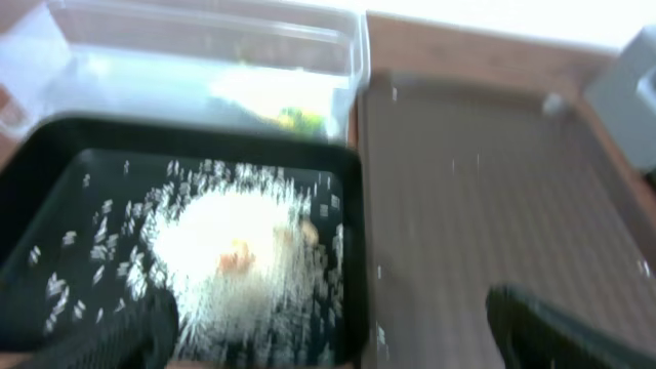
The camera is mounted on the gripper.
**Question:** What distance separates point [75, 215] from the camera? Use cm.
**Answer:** 26.9 cm from the camera.

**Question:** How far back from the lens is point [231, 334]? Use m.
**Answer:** Approximately 0.234 m.

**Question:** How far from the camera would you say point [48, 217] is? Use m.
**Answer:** Close to 0.265 m.

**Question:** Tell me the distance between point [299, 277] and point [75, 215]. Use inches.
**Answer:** That's roughly 7.5 in.

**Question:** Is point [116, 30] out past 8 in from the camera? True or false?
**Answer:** True

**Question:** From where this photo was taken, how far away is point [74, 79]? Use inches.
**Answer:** 12.2 in from the camera.

